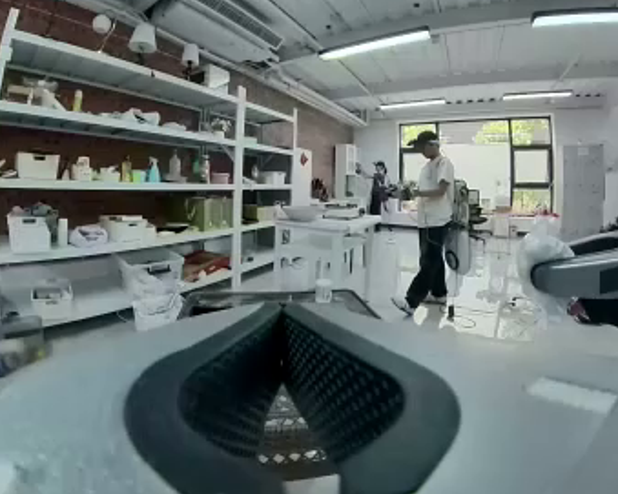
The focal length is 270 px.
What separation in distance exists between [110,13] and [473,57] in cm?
454.3

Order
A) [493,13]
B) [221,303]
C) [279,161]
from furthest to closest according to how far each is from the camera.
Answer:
1. [279,161]
2. [493,13]
3. [221,303]

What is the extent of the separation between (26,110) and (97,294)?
4.521ft

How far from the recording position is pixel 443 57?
3.181m

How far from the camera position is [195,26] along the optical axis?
1.901m

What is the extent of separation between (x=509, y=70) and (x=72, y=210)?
19.394 ft

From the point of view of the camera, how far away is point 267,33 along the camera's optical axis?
2.256 metres

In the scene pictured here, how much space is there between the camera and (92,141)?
5.746 feet

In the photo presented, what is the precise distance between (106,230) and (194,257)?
1045 mm

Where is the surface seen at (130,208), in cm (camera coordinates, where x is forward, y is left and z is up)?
(223.6, 164.7, 28.5)

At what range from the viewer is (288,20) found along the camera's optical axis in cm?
203.8

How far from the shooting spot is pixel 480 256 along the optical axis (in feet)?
13.362

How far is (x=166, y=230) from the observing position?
2.173 meters

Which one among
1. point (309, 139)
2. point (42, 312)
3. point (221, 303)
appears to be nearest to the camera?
point (221, 303)

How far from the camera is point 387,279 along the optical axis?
3.255m

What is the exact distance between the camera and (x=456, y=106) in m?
5.385

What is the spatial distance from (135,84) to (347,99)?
3.992 meters

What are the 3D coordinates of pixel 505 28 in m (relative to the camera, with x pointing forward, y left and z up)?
(2.233, -2.433, 2.338)

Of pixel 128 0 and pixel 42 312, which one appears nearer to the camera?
pixel 42 312

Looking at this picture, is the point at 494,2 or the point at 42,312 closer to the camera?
the point at 42,312

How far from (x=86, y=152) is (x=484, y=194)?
698.7 centimetres

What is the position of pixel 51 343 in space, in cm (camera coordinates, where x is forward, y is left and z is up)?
(133.8, 154.9, -71.8)

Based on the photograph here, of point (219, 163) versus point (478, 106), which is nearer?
point (219, 163)
